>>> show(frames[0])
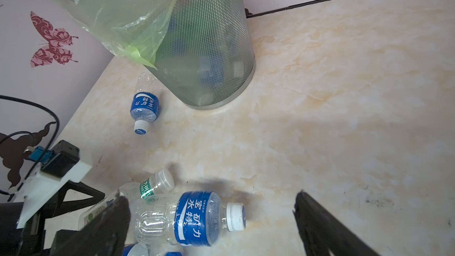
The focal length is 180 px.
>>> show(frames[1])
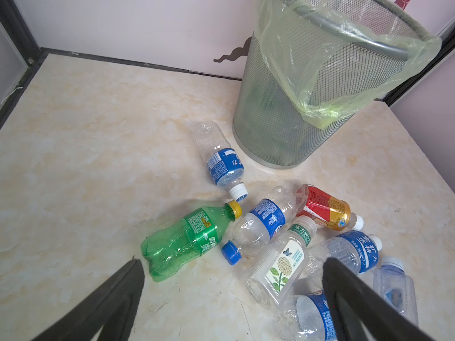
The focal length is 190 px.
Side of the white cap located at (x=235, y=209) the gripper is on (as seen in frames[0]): left
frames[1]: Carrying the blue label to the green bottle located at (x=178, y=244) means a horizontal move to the left in the frame.
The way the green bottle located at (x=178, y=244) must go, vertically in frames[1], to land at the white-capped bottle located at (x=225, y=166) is up.
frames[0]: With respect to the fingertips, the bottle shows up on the left side of the frame.
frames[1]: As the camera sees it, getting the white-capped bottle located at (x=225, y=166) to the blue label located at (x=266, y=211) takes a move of 7.1 cm right, 7.0 cm down and 2.3 cm back.
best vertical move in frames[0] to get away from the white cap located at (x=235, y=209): up
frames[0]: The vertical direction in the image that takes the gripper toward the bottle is down.
